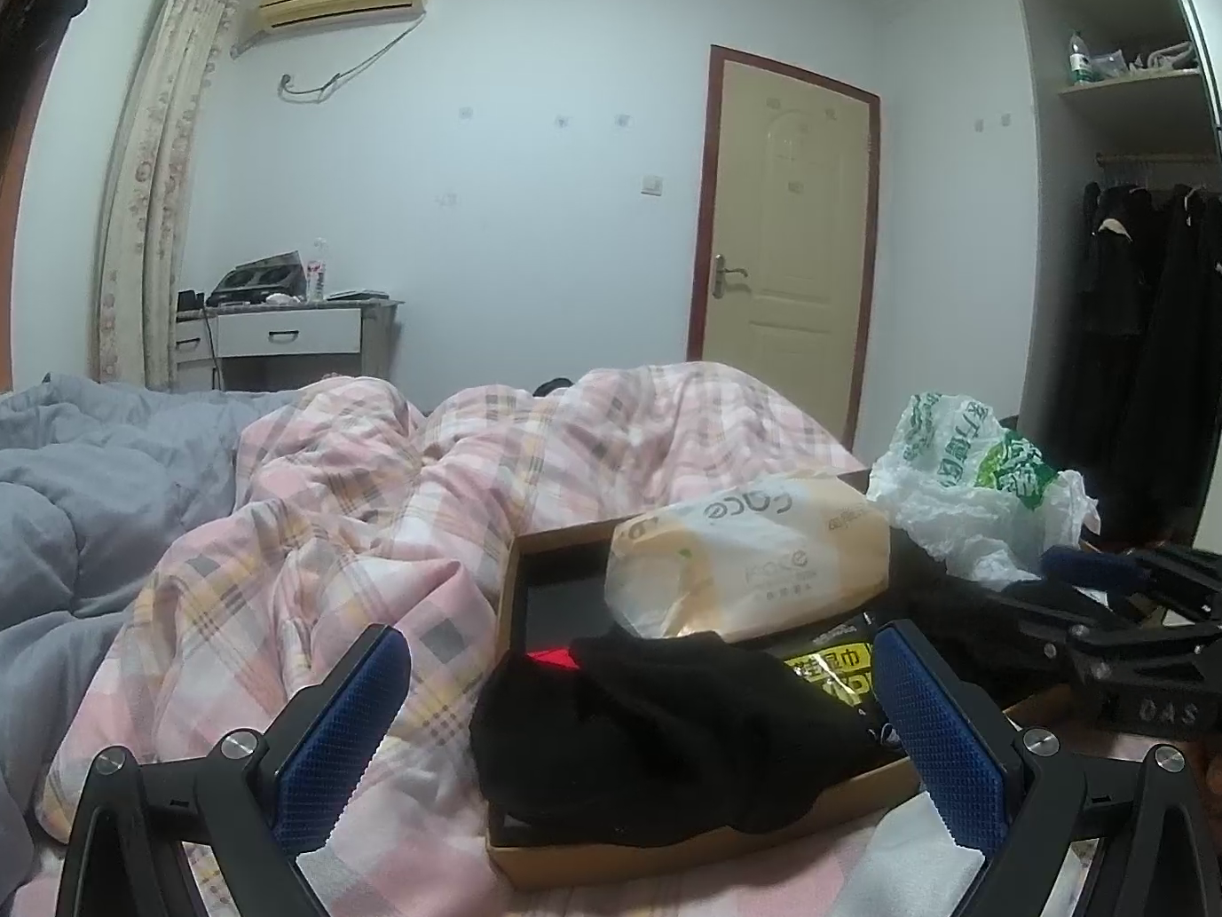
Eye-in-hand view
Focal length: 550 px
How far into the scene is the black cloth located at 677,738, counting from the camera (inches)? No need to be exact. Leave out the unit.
6
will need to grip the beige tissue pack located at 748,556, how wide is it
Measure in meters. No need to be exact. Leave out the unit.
0.08
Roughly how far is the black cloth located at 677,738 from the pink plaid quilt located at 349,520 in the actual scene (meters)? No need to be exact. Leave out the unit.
0.26
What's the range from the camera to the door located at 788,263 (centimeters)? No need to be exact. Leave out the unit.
230
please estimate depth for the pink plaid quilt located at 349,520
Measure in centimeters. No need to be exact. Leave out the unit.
31
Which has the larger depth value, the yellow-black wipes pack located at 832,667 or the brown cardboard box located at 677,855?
yellow-black wipes pack
